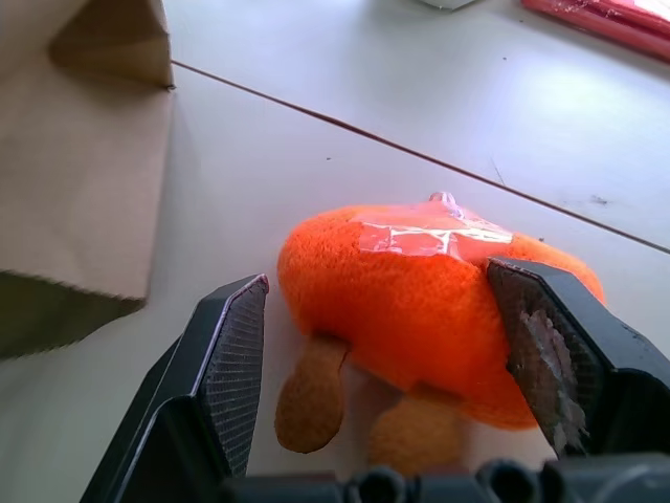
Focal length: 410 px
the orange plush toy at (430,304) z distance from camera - 9.7 centimetres
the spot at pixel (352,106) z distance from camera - 21.3 centimetres
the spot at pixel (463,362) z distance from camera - 9.4 centimetres
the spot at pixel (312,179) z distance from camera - 17.7 centimetres
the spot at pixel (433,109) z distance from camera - 22.1 centimetres
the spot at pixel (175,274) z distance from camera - 13.8 centimetres
